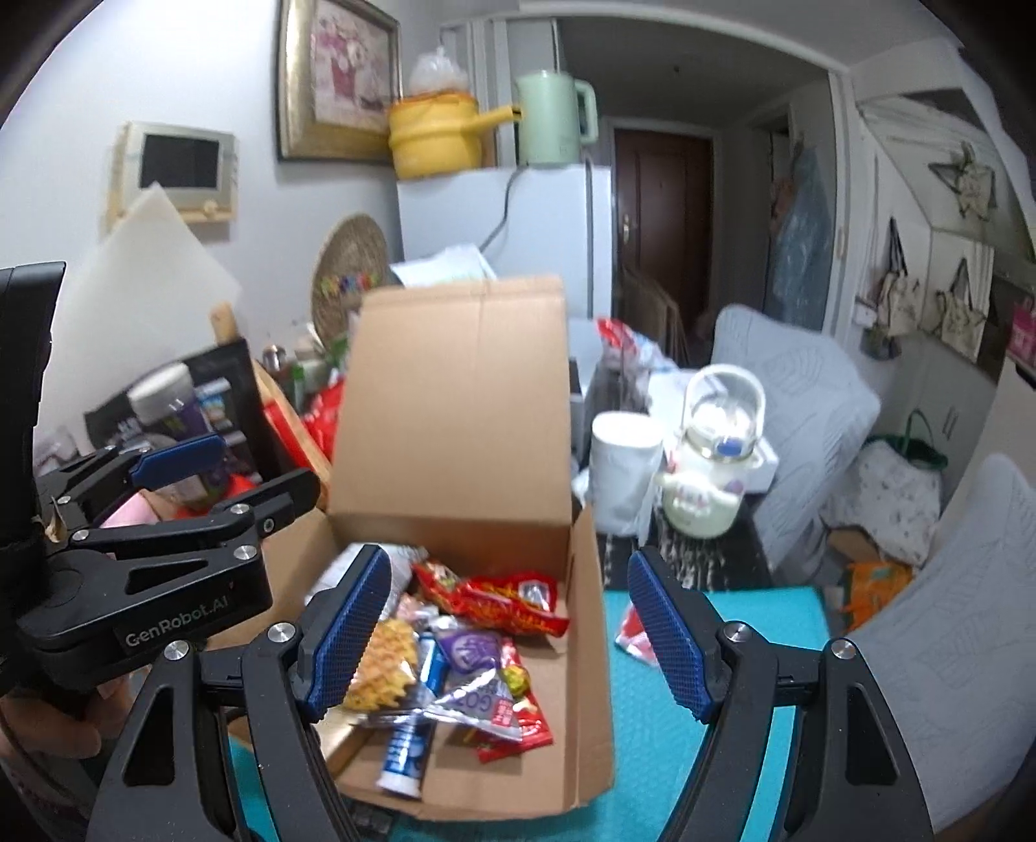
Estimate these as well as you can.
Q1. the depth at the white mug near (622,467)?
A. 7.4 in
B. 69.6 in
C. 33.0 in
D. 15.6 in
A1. D

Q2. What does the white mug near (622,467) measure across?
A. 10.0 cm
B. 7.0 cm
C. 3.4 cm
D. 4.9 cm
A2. B

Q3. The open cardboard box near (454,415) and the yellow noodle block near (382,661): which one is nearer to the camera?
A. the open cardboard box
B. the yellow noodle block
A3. B

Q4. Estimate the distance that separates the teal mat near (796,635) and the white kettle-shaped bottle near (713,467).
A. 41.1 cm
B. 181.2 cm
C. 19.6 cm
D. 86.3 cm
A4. C

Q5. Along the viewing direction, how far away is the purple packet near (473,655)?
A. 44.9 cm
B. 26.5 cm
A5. B

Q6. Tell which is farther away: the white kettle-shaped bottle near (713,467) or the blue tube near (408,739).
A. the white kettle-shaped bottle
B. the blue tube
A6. A

